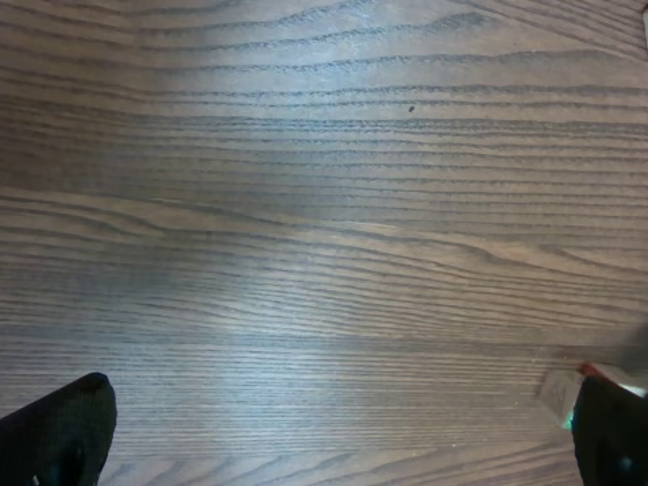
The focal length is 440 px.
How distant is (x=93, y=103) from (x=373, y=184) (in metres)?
0.140

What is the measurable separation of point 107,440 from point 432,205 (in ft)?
0.669

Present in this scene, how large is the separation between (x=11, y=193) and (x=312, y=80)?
0.148m

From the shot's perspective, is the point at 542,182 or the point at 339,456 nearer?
the point at 542,182

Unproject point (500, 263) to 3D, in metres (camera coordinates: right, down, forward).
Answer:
(0.113, 0.013, 0.278)

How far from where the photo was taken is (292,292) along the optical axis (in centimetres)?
25.1

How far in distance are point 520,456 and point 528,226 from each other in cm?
19.9

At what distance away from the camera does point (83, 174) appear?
0.206 m

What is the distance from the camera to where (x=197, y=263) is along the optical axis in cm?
23.3

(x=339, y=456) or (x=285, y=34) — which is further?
(x=339, y=456)

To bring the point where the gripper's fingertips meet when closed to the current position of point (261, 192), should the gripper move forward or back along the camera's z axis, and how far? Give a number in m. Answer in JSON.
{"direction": "forward", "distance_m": 0.133}

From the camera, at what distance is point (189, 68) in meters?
0.202

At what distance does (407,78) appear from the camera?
0.742 feet

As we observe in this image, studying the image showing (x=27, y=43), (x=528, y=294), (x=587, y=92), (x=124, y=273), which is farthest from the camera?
(x=528, y=294)

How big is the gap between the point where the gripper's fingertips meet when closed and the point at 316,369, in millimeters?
183

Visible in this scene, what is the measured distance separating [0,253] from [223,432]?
0.514 feet

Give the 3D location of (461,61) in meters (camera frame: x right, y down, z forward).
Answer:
(0.073, -0.096, 0.229)

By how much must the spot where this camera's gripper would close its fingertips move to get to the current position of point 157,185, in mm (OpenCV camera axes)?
(-83, -62, 120)

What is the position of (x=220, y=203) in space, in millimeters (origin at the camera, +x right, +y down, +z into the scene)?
(-52, -20, 225)

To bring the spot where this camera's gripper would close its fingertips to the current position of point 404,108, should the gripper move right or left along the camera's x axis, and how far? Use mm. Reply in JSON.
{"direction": "right", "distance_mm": 41}

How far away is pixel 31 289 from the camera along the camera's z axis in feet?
0.714

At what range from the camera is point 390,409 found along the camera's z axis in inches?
11.69

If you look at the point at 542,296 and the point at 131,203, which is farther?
the point at 542,296

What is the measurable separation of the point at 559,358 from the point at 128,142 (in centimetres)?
31.9

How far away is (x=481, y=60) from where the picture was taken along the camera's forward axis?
9.12 inches

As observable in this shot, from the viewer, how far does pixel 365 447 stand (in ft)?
0.995

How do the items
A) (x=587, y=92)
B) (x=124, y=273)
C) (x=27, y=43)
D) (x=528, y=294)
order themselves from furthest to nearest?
(x=528, y=294) → (x=587, y=92) → (x=124, y=273) → (x=27, y=43)
